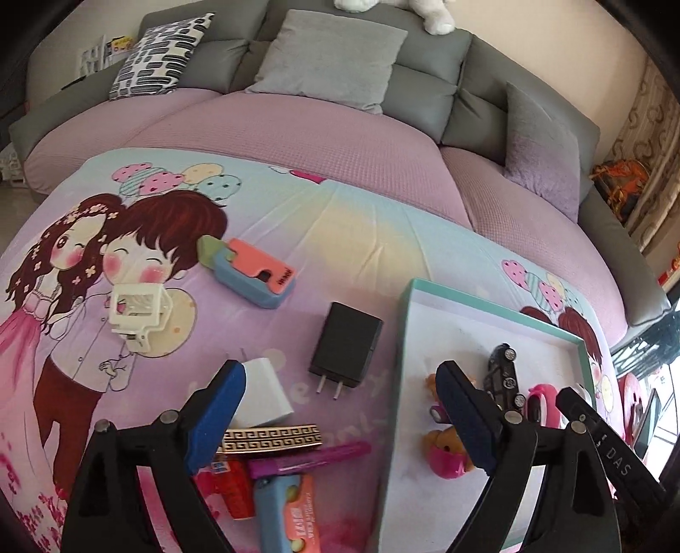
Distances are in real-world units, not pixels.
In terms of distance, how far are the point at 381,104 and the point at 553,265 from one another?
67.4 centimetres

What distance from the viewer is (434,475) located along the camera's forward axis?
0.500ft

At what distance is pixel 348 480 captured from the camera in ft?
0.481

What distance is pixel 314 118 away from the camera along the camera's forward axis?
0.489 m

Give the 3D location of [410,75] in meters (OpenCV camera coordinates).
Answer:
(0.242, -0.732, 0.626)

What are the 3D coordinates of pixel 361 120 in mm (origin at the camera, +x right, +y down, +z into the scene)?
(58, -432, 551)

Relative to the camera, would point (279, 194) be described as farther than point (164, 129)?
No

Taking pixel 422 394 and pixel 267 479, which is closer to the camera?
pixel 267 479

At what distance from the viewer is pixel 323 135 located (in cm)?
44.4

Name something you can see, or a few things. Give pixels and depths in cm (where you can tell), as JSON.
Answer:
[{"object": "white charger", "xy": [263, 394], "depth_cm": 14.9}, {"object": "blue-and-orange case", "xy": [250, 272], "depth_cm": 20.2}, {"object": "purple pen", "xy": [310, 459], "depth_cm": 13.2}, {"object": "tray", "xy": [408, 340]}, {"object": "blue-and-orange pack", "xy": [289, 506], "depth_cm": 11.0}, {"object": "dog toy", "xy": [446, 459], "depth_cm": 13.5}]

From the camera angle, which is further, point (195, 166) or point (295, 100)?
point (295, 100)

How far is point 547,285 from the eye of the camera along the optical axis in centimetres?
33.6

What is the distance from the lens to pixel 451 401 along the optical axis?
93mm

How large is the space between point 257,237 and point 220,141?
0.280m

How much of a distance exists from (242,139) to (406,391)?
0.459 meters

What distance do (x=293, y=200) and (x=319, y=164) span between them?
0.132 meters

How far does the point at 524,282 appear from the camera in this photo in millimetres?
316

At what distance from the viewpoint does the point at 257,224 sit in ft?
0.838
